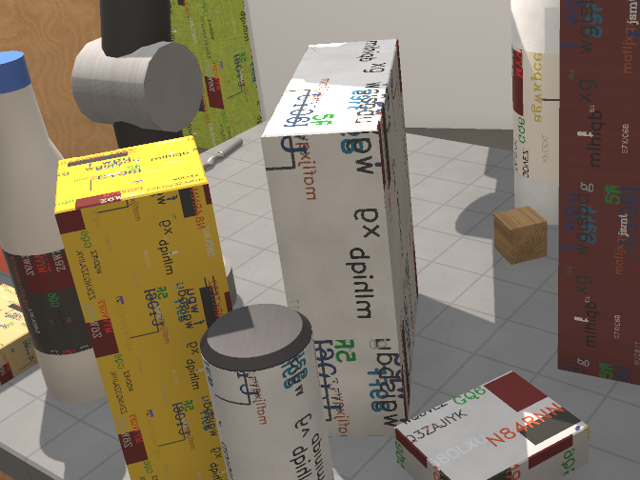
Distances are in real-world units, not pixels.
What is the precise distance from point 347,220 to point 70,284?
0.664ft

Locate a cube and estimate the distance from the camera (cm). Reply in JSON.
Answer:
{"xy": [520, 234], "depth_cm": 69.6}

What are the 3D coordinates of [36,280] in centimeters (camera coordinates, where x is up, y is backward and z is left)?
(-2.5, -56.9, 17.8)

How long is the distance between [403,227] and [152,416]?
201 millimetres

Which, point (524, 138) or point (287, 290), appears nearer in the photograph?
point (287, 290)

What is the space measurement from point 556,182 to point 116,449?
40.8 centimetres

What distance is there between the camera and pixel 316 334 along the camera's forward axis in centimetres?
51.4

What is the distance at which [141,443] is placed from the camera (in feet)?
1.573

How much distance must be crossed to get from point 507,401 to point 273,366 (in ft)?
0.584

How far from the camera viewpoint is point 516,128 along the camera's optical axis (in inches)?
29.34

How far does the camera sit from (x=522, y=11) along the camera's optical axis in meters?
0.690

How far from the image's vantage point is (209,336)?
0.419 metres

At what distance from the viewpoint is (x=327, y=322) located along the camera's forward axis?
1.671ft

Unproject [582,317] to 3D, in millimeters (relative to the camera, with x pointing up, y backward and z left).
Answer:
(-48, -552, -164)

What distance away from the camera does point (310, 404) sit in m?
0.421

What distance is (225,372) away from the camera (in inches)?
15.84
